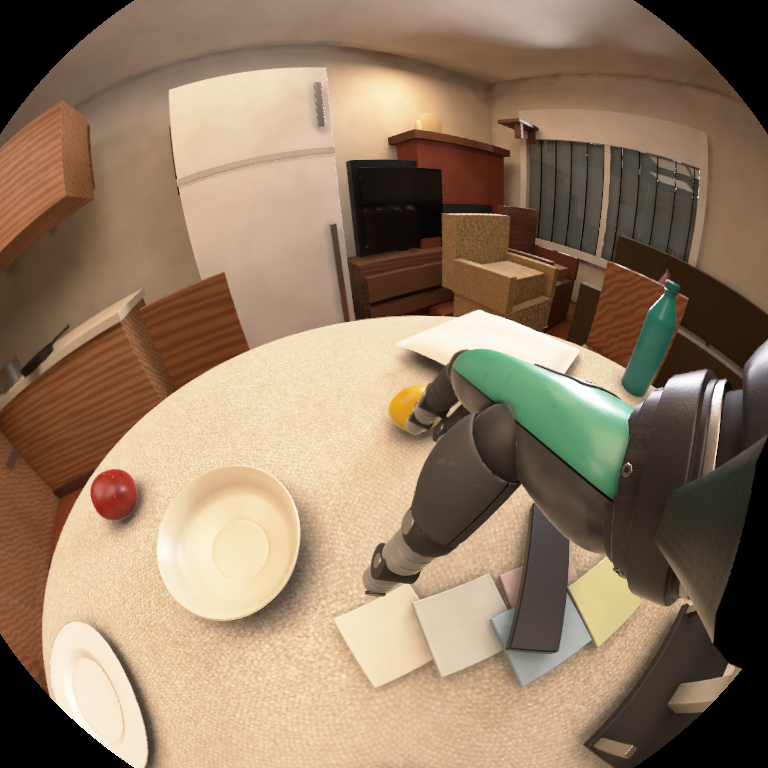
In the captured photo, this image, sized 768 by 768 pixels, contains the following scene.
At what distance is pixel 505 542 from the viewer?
0.867 feet

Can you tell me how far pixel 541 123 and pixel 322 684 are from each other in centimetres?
367.9

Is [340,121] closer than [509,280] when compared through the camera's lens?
No

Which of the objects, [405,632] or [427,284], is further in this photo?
[427,284]

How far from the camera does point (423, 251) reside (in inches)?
85.53

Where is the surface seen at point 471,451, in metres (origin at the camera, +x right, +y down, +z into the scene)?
(0.031, 0.024, 0.091)

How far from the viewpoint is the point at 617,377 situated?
1.533 ft

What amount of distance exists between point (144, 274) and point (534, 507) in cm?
250.8

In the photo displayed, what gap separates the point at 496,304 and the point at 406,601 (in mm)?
1584

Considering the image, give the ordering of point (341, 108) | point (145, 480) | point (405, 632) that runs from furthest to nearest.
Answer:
point (341, 108), point (145, 480), point (405, 632)

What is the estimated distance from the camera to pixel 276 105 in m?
0.82

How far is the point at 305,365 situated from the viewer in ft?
1.91

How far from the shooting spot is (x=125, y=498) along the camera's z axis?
0.27 meters

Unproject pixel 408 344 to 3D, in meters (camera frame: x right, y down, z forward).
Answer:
(0.048, -0.078, 0.539)

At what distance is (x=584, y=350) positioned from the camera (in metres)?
0.56

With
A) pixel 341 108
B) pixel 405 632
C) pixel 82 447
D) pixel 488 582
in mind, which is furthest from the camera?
pixel 341 108

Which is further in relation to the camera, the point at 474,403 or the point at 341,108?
the point at 341,108

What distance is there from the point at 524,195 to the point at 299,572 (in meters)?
3.48

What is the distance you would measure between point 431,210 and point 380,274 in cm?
81.0

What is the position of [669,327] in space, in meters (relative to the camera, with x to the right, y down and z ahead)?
(0.524, -0.104, 0.303)

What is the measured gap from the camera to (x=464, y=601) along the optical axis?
8.24 inches

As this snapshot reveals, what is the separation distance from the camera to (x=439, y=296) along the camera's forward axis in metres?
2.38

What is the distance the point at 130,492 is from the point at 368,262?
6.623 ft
